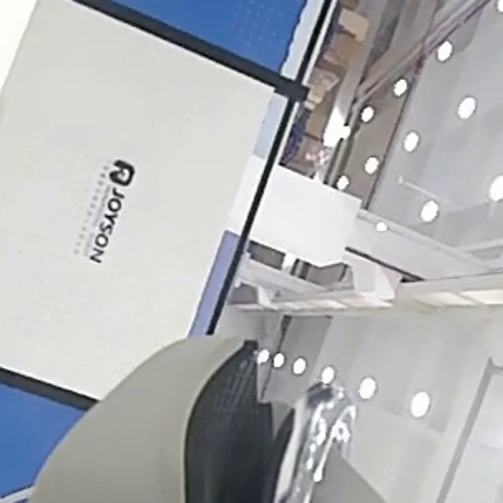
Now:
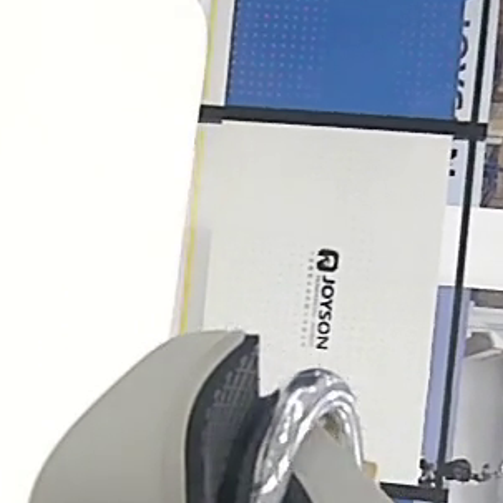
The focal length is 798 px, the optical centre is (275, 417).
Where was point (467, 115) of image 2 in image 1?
[292, 73]
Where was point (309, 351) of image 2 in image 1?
[83, 260]
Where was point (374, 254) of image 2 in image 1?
[169, 181]
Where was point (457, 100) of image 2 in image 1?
[286, 54]
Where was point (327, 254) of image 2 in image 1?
[123, 167]
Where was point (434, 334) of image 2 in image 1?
[209, 275]
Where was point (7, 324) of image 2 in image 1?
out of view
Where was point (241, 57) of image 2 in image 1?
out of view
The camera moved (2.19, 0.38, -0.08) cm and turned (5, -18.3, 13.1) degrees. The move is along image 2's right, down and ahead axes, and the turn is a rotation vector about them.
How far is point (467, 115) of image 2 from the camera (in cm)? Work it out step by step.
Same point in image 1: (292, 73)
Lens distortion: small
Corrected for the turn = (292, 73) rotated by (-5, 18.3, -13.1) degrees = (476, 116)
Disparity in x = 476 − 467 = 9 px, too small to triangulate
Estimated depth ≈ 294.9 cm
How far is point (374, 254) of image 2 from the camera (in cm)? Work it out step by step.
Same point in image 1: (169, 181)
Lens distortion: small
Corrected for the turn = (169, 181) rotated by (-5, 18.3, -13.1) degrees = (381, 256)
Disparity in x = 381 − 374 = 7 px, too small to triangulate
Estimated depth ≈ 301.2 cm
